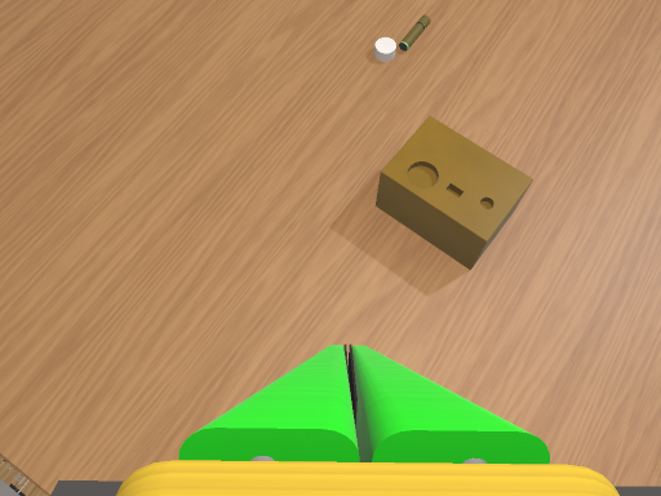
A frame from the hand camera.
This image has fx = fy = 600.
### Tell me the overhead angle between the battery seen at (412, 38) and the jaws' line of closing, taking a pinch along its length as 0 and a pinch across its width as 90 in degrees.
approximately 56 deg

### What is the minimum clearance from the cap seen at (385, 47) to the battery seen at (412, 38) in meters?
approximately 0.005 meters

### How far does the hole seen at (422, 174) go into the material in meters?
approximately 0.007 meters

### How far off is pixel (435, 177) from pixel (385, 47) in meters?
approximately 0.176 meters

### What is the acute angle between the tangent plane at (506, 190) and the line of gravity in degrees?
approximately 90 deg

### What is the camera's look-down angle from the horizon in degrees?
approximately 66 deg

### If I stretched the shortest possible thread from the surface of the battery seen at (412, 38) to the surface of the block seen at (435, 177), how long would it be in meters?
approximately 0.117 meters

